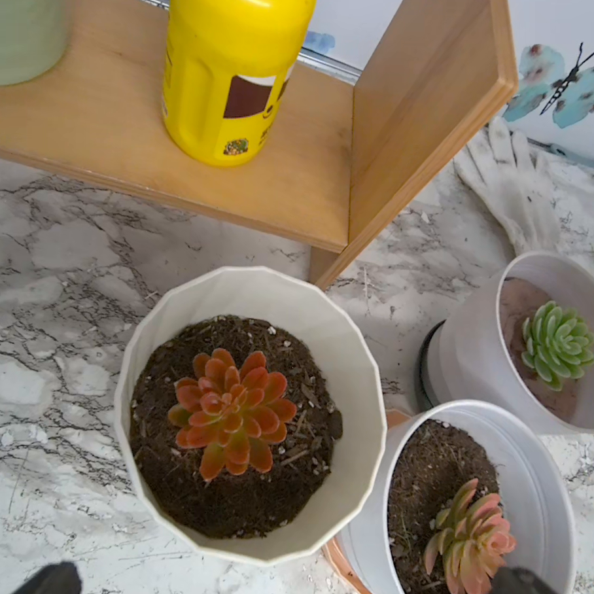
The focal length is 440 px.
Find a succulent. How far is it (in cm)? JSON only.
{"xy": [232, 411], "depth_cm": 22.4}
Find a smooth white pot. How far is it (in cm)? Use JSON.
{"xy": [249, 292], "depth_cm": 25.5}
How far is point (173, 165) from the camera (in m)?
0.30
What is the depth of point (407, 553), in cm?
26.8
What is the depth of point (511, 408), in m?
0.30
